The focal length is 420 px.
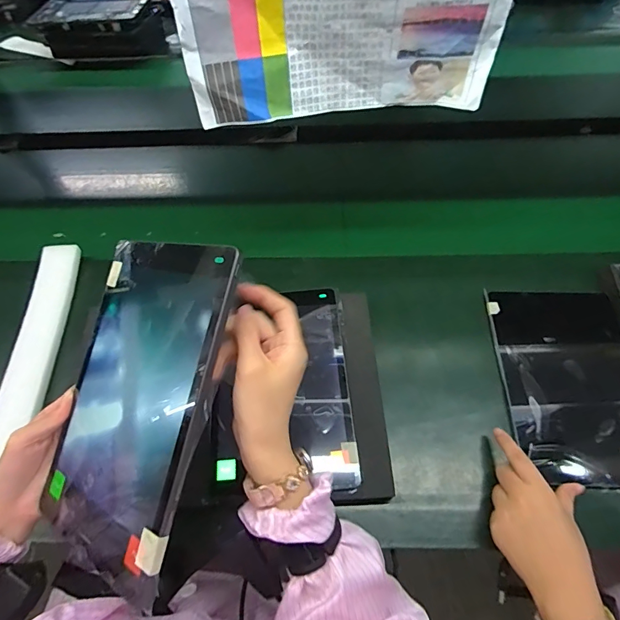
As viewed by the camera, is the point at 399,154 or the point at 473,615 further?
the point at 473,615

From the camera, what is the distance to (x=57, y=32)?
3.090 ft

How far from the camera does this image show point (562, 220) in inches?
27.52

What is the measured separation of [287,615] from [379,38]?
509 mm

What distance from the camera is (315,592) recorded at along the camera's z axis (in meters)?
0.32

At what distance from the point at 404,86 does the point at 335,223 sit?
304 mm

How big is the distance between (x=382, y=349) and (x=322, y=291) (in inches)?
4.64

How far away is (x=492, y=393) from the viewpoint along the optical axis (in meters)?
0.56

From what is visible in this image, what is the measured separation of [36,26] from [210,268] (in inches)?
40.34

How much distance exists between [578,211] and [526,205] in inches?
3.18

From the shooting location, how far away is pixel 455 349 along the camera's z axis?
59.6 cm

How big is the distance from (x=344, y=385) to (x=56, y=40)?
1.04 m

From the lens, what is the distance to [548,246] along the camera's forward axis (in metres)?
0.69

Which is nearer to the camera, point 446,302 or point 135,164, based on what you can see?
point 446,302

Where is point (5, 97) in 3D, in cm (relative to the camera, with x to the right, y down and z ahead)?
(-66.6, -46.4, 90.0)

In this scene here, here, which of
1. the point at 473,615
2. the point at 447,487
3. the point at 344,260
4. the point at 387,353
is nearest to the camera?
the point at 447,487

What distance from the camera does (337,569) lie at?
0.31 metres

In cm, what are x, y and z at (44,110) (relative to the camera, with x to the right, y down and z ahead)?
(-59.3, -44.6, 92.2)

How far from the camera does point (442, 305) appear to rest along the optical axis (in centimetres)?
63.6

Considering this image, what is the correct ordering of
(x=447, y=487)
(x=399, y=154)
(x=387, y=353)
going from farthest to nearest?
1. (x=399, y=154)
2. (x=387, y=353)
3. (x=447, y=487)

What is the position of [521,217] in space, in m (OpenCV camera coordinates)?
(0.350, -0.153, 0.703)

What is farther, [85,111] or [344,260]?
[85,111]

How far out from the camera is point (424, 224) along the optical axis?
2.364 feet
